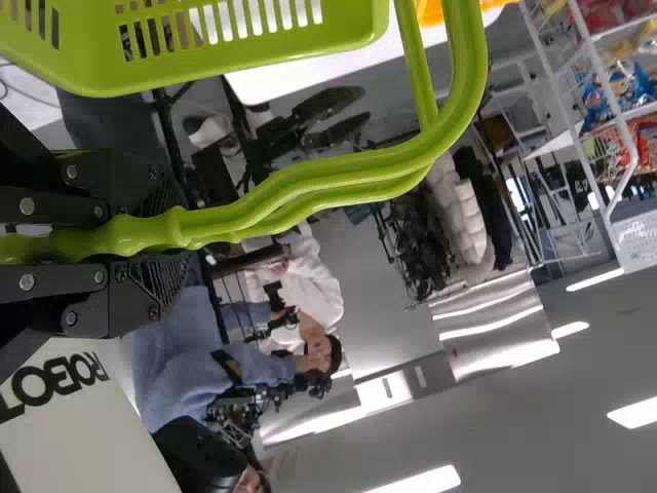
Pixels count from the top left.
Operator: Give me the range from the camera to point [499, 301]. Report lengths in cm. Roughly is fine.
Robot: 372cm or so.
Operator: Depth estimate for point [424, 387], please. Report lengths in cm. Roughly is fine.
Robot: It's about 379cm away.
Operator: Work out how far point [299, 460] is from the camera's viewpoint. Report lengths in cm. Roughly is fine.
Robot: Roughly 390cm from the viewpoint.
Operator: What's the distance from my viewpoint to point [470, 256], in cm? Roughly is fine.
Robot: Maybe 334cm.
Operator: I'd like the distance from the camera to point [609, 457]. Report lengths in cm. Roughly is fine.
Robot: Looks like 248cm.
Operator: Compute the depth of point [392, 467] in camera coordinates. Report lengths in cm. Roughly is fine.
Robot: I'd say 319cm.
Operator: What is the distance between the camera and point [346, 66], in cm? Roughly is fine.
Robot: Looks like 94cm.
